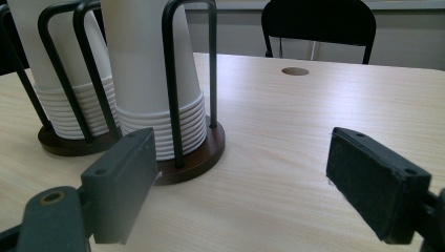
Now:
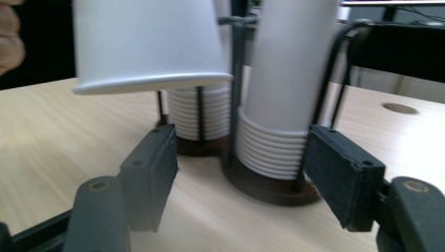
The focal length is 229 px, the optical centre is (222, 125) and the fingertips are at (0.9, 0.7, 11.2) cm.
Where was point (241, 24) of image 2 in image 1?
[83, 7]
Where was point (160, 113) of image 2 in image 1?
[41, 119]
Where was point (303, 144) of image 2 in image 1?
[170, 122]
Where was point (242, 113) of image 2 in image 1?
[115, 104]
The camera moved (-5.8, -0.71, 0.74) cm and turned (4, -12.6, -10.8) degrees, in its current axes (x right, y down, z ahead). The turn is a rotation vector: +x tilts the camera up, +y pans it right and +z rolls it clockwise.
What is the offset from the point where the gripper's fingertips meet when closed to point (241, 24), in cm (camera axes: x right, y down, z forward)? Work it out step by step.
Same point in image 1: (83, 7)
Lens distortion: small
Without the rotation = (83, 7) rotated by (-4, 12.6, 10.8) degrees = (167, 19)
Parallax in x = 167 - 241 = -74 px
Pixels from centre = 167 - 222 = -55 px
Depth = (focal length · move right - pixels from centre · move ahead) / parallax = (229 · (-5.8) - (-55) · 0.74) / (-74) = (-1328.2 - (-40.7)) / (-74) = -1287.5 / (-74) = 17.4 cm
Right of the camera = (x - centre x) · depth / focal length = (241 - 222) · 17.4 / 229 = 1.4 cm
Down from the camera = (y - centre y) · depth / focal length = (24 - 125) · 17.4 / 229 = -7.7 cm
Offset = (right, down, depth) - fingertips = (1.4, -7.7, 17.4) - (0.9, 0.7, 11.2) = (0.5, -8.4, 6.2) cm
Between the fingers? no
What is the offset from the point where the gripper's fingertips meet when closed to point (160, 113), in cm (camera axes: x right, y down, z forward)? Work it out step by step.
Same point in image 1: (41, 119)
Lens distortion: small
Without the rotation = (41, 119) rotated by (-4, 12.6, 10.8) degrees = (114, 110)
Parallax in x = 114 - 160 = -46 px
Pixels from centre = 114 - 222 = -108 px
Depth = (focal length · move right - pixels from centre · move ahead) / parallax = (229 · (-5.8) - (-108) · 0.74) / (-46) = (-1328.2 - (-79.92)) / (-46) = -1248.28 / (-46) = 27.1 cm
Right of the camera = (x - centre x) · depth / focal length = (160 - 222) · 27.1 / 229 = -7.3 cm
Down from the camera = (y - centre y) · depth / focal length = (113 - 125) · 27.1 / 229 = -1.4 cm
Offset = (right, down, depth) - fingertips = (-7.3, -1.4, 27.1) - (0.9, 0.7, 11.2) = (-8.2, -2.1, 15.9) cm
Between the fingers? no
